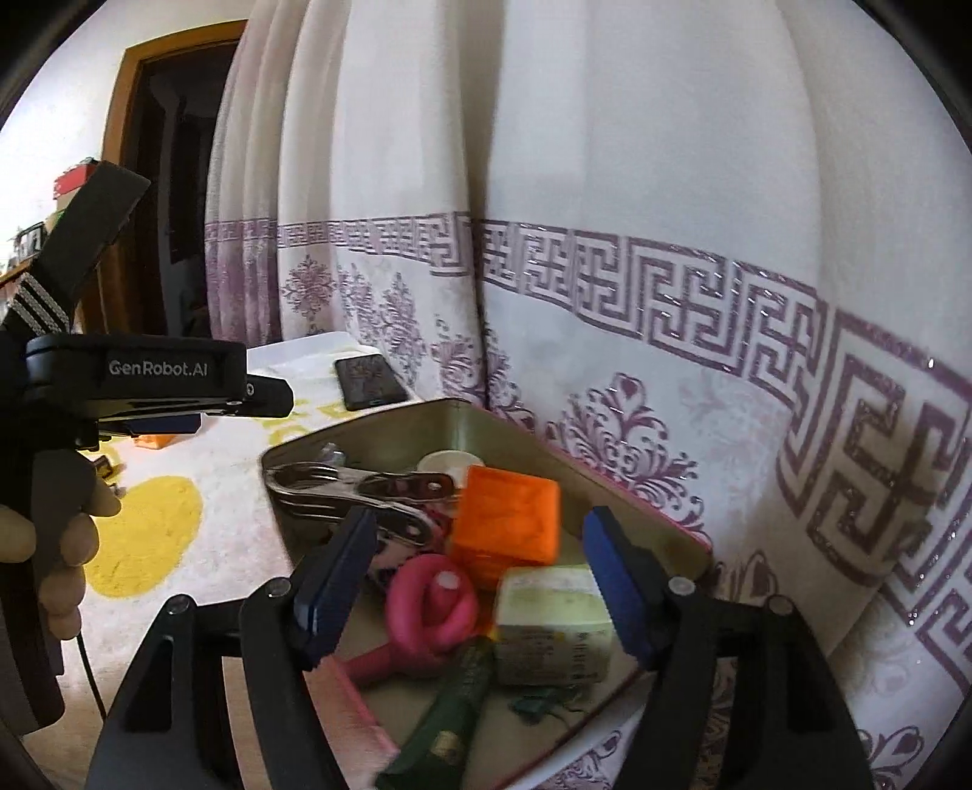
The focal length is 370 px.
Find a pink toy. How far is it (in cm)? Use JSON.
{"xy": [429, 605], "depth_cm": 15.7}
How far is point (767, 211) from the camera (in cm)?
9.7
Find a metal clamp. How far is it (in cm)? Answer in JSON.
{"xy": [359, 496], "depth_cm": 19.2}
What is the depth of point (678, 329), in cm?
14.6
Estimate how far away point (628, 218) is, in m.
0.148
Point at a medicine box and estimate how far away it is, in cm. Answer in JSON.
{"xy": [550, 626], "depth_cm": 13.0}
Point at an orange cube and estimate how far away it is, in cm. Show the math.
Location: (508, 526)
Edge pixels: (453, 522), (559, 544)
Size in pixels = sqrt((559 - 453)**2 + (544 - 522)**2) = 108 px
Real size ~ 5.5 cm
Distance from the camera = focal length * real size / size in pixels = 370 * 5.5 / 108 = 18.8 cm
